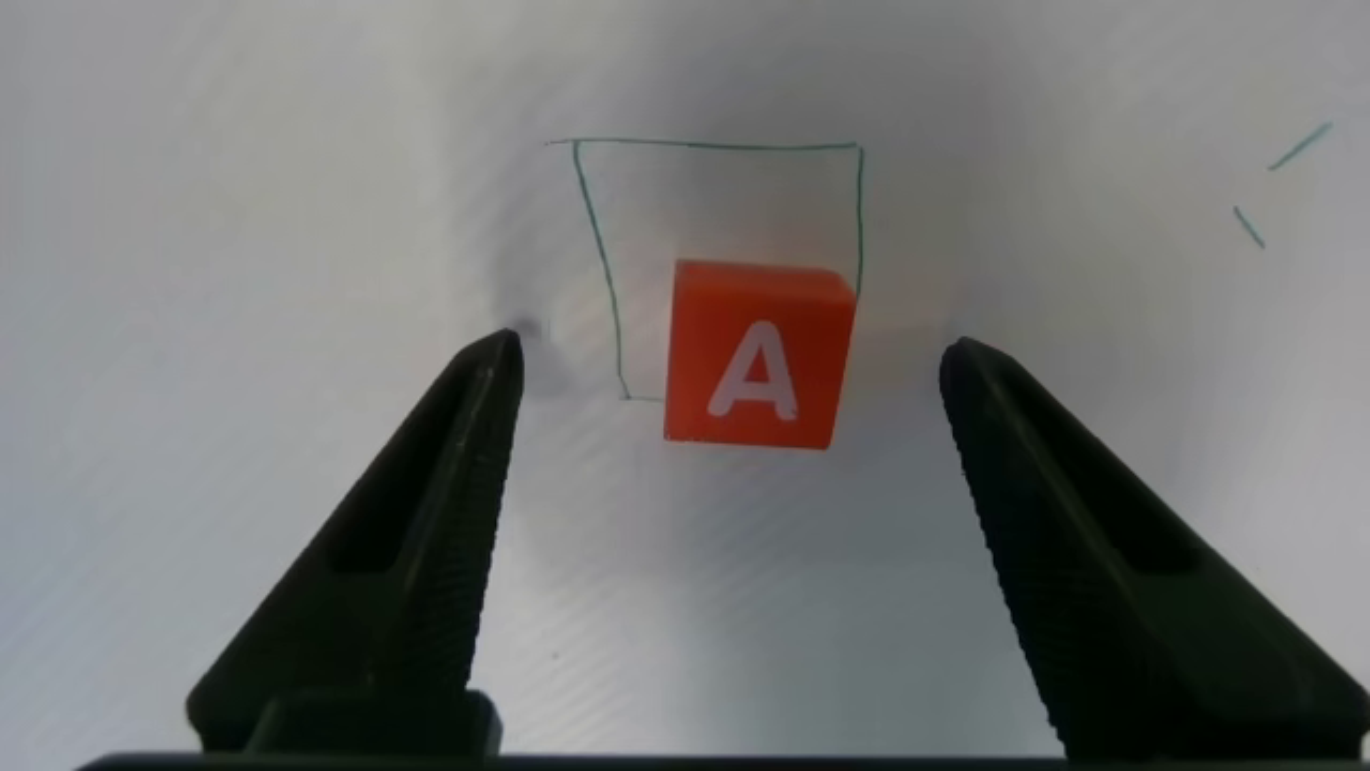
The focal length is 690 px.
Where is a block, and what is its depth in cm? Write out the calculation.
Pixel: (763, 318)
Edges: (671, 349), (844, 361)
Apparent size = √((844 − 671)² + (361 − 349)²) = 173 px
Actual size ≈ 2.9 cm
Distance = focal length × actual size / apparent size = 690 × 2.9 / 173 = 11.6 cm
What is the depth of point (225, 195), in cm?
12.1
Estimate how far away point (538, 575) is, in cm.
15.5
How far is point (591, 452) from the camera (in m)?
0.141
